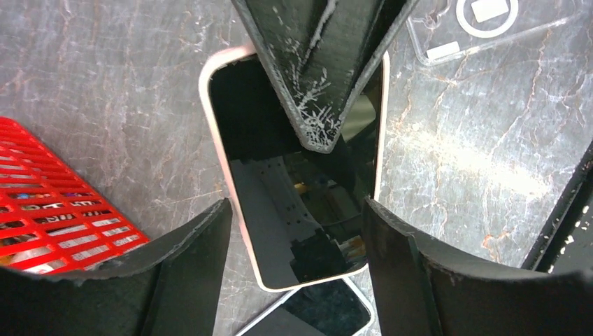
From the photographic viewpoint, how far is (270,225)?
6.21 inches

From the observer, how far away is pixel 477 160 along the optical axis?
0.296m

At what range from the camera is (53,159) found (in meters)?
0.339

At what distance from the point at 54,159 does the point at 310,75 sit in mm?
366

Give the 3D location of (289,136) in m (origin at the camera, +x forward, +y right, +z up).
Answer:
(0.132, -0.005, 0.014)

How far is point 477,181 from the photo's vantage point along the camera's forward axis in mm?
296

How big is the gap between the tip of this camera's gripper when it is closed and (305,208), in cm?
0.7

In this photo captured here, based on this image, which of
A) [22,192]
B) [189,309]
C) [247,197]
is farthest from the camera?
[22,192]

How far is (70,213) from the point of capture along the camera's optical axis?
0.283 meters

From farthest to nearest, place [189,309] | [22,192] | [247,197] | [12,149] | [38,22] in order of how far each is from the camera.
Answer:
[38,22] → [12,149] → [22,192] → [247,197] → [189,309]

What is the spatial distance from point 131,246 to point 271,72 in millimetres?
278

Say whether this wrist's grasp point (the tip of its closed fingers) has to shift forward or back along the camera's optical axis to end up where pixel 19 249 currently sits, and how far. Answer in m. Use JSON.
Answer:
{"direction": "forward", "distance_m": 0.061}

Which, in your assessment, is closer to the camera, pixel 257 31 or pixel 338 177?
pixel 257 31

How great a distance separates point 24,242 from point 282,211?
0.206 meters

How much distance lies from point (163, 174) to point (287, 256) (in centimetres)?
23.2

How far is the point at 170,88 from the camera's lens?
34.2 centimetres

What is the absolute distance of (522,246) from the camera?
0.955 feet

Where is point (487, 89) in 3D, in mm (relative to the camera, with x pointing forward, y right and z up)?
(294, 183, 78)

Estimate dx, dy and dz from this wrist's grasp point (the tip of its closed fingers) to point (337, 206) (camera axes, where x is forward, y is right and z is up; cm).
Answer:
(0.7, 2.0, -0.1)

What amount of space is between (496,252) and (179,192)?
0.338 meters

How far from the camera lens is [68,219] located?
26.9 centimetres

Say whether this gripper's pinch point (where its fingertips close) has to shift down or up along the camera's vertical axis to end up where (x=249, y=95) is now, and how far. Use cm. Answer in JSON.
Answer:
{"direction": "up", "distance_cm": 4.7}

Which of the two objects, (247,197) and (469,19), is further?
(469,19)

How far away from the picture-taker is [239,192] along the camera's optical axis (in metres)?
0.143

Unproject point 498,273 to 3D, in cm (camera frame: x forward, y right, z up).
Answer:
(6.3, 4.1, -2.2)

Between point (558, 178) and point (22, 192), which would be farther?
point (558, 178)

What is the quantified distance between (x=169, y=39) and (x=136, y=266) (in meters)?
0.338
